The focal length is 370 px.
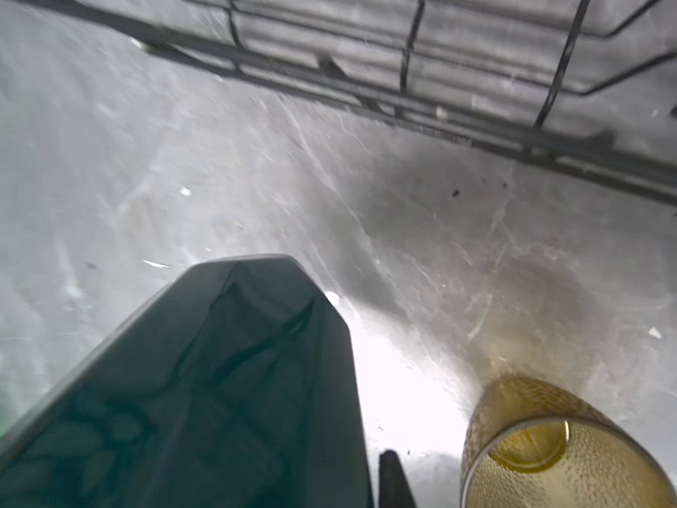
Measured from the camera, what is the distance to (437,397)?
8.38 inches

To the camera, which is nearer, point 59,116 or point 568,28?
point 568,28

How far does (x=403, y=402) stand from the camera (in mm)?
218

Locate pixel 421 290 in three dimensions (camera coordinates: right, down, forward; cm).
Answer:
(5.0, 2.0, 21.5)

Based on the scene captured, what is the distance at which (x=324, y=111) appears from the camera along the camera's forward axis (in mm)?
230

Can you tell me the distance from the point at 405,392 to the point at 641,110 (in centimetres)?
18.8

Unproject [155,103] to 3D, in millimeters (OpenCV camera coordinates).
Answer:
(-124, -96, 263)

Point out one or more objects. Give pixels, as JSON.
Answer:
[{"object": "dish rack", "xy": [377, 86]}, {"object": "dark green mug", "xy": [205, 397]}, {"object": "olive glass", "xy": [568, 489]}]

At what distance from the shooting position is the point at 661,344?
0.18 m

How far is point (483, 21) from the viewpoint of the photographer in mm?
201

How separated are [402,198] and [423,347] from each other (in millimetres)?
83

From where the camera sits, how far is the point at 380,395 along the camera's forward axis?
0.728ft

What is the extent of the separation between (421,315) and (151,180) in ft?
0.66

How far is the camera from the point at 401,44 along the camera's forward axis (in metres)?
0.21

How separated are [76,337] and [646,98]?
385 millimetres

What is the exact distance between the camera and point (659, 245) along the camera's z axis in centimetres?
18.2

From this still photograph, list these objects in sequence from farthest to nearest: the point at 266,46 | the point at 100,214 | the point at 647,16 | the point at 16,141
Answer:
the point at 16,141 → the point at 100,214 → the point at 266,46 → the point at 647,16

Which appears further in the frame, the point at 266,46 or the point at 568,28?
the point at 266,46
